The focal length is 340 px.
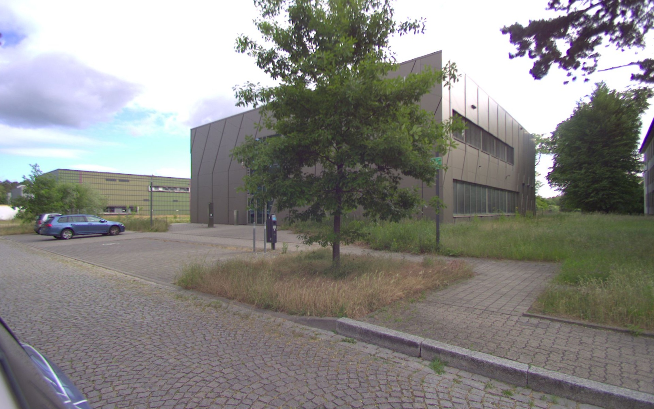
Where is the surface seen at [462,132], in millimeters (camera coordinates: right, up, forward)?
(3005, 1485, 7280)

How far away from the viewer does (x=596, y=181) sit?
40422 mm

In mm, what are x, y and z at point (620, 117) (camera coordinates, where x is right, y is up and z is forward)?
(34344, 9649, 39082)

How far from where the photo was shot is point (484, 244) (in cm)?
1137

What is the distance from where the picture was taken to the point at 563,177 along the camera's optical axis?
41.7m

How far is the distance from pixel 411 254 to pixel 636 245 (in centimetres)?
696

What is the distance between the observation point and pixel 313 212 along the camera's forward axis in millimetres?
7330

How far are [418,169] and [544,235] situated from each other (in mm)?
10682

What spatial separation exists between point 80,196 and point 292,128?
68.9m

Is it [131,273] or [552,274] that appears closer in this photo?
[552,274]

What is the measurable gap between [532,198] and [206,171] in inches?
1468

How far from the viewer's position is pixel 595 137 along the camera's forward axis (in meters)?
39.0

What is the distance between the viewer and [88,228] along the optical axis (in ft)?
70.7

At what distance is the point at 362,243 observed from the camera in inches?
556

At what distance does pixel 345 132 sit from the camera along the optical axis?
6.50 metres

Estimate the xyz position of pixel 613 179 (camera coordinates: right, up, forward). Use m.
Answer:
(33.29, 2.61, 38.77)

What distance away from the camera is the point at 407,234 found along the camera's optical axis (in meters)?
12.5

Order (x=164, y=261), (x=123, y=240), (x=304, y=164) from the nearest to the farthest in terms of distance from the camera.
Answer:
1. (x=304, y=164)
2. (x=164, y=261)
3. (x=123, y=240)

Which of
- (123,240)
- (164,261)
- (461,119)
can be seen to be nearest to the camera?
(461,119)

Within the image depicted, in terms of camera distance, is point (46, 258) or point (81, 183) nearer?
point (46, 258)

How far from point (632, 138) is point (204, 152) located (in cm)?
4869

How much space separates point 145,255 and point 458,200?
17184 mm

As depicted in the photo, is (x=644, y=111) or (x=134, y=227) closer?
(x=134, y=227)
